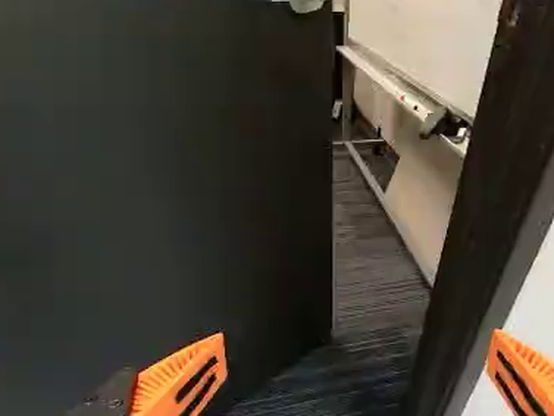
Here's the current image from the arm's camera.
Input: ok so the spot at (318, 328) and the spot at (393, 250), which one is further away from the camera in this shot
Output: the spot at (393, 250)
Input: How far away from the viewer does the spot at (278, 335) sit? Round it.
Output: 102 cm
Input: If I drew a straight line from the spot at (156, 22) to the spot at (257, 146), how long would it be? Round it.
Output: 25 cm
Input: depth of the spot at (401, 59)
Round it.
Output: 135 cm
Input: Distance, the spot at (393, 250) to the spot at (221, 56)? Round it.
Output: 118 cm
